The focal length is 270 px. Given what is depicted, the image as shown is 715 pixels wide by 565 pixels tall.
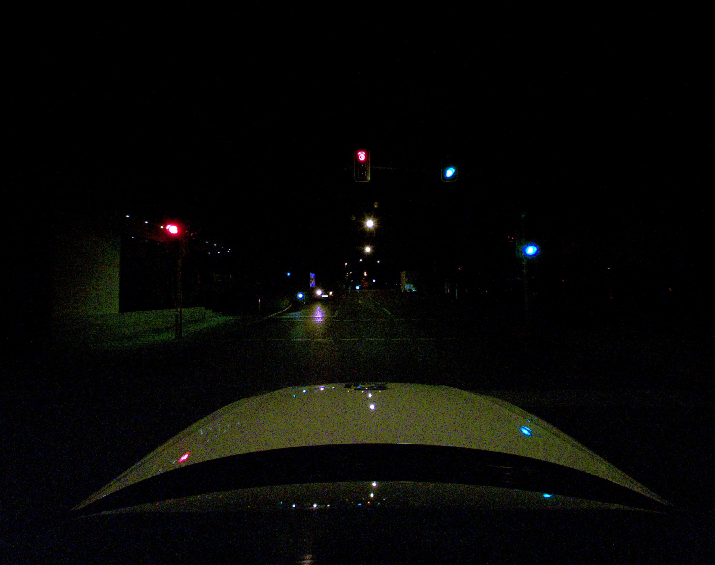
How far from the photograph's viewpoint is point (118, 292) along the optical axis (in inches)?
287

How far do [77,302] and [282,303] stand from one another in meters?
9.53

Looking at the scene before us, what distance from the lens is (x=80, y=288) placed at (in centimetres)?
636

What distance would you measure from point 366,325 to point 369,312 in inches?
179

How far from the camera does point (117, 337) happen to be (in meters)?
7.25

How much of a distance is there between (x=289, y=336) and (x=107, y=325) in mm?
4616

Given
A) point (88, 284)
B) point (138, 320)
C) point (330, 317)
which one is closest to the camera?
point (88, 284)

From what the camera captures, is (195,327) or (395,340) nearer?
(395,340)

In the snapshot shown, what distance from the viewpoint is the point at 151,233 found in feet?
27.7

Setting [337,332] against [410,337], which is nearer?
[410,337]

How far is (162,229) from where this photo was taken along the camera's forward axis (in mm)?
7905

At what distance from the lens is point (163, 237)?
352 inches

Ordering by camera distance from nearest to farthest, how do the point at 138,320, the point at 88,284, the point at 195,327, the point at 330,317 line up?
the point at 88,284, the point at 138,320, the point at 195,327, the point at 330,317

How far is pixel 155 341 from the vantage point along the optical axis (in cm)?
707

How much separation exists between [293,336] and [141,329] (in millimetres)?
4631

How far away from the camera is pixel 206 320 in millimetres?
10748

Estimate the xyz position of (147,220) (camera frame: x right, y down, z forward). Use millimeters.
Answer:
(-5584, -1553, 6945)

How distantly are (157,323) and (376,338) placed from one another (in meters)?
7.08

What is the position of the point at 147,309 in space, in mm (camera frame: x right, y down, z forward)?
(-6590, 856, 8212)

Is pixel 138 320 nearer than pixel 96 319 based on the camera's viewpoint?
No

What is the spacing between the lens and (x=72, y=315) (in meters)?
6.17

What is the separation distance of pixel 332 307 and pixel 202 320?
7918mm

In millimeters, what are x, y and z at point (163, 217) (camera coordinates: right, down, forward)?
(-6668, -2092, 8960)
